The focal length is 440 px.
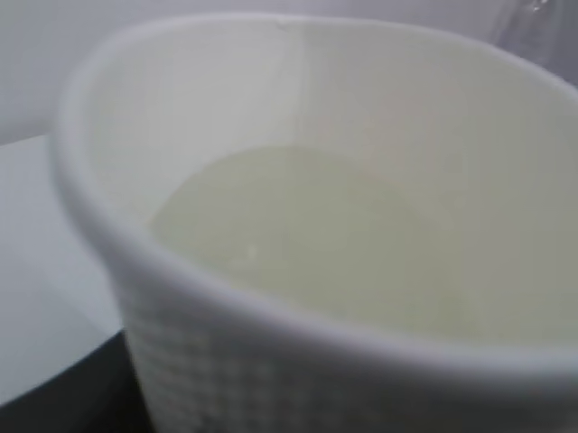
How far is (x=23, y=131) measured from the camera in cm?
35.1

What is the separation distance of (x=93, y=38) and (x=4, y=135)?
3.96 inches

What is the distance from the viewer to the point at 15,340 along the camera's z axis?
19.7 centimetres

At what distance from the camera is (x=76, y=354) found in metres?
0.20

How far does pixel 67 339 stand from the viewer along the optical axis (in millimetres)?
203

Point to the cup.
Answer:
(316,136)

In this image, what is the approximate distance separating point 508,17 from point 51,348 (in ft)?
3.08

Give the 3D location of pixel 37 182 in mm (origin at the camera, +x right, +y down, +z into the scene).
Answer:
(-163, -12, 291)

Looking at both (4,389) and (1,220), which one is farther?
(1,220)

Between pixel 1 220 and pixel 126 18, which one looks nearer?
pixel 1 220

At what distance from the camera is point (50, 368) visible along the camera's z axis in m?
0.19

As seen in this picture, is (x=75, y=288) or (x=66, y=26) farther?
(x=66, y=26)

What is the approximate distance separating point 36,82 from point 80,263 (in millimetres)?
173

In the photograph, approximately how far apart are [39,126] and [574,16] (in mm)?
854

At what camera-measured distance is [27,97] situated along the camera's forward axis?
338 mm

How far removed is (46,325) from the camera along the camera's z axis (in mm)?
206

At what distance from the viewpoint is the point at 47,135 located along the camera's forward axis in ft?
1.12

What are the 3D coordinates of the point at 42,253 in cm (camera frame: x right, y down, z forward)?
(-13.3, 2.8, 24.2)
